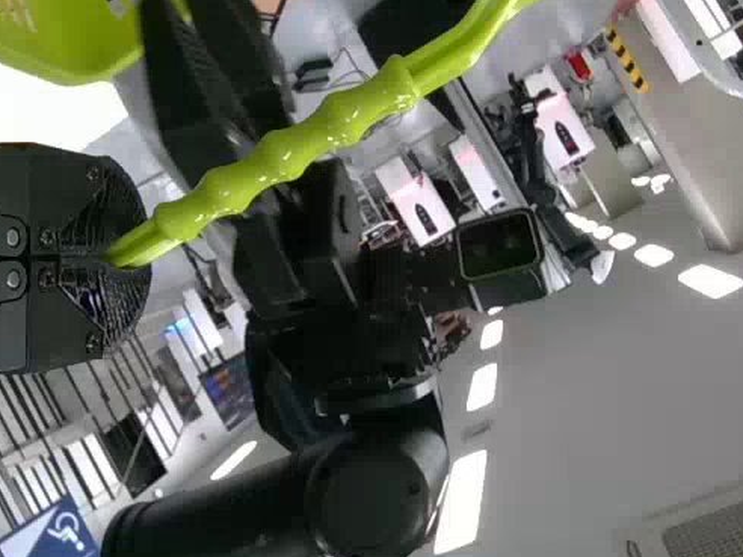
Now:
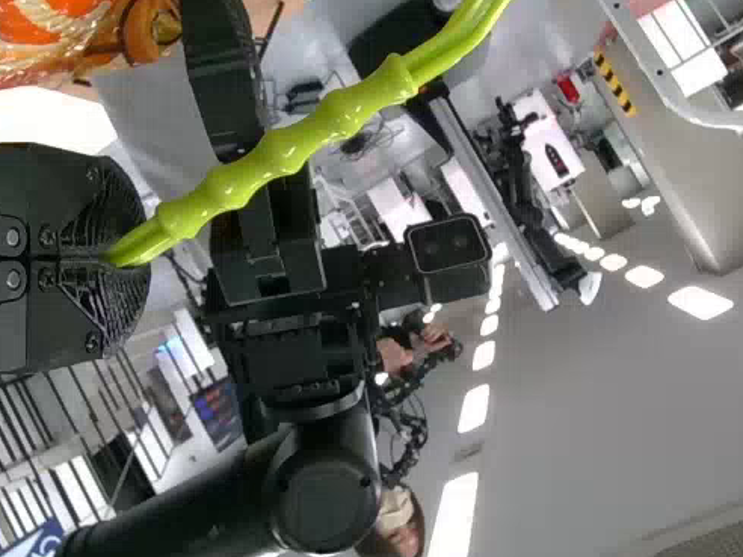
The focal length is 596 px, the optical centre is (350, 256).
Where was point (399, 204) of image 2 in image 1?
[407, 183]
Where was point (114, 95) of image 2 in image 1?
[124, 73]
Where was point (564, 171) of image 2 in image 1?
[573, 149]
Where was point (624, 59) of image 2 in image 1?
[637, 34]
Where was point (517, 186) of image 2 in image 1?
[529, 164]
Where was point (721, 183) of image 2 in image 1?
[733, 160]
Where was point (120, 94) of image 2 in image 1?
[130, 72]
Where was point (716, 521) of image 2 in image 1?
[726, 498]
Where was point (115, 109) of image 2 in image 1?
[126, 87]
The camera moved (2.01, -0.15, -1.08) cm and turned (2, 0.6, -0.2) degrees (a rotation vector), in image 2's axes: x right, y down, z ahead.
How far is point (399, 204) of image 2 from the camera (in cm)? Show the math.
In image 1: (407, 183)
Lens distortion: small
Without the rotation = (407, 183) rotated by (-2, -0.6, 0.2) degrees = (401, 204)
Shift in x = 401 − 399 = 2 px, too small to triangulate
Depth ≈ 659.4 cm
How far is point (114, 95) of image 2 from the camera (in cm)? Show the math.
In image 1: (124, 73)
Lens distortion: small
Without the rotation = (124, 73) rotated by (-2, -0.6, 0.2) degrees = (120, 94)
Shift in x = 120 − 114 = 6 px, too small to triangulate
Depth ≈ 149.6 cm
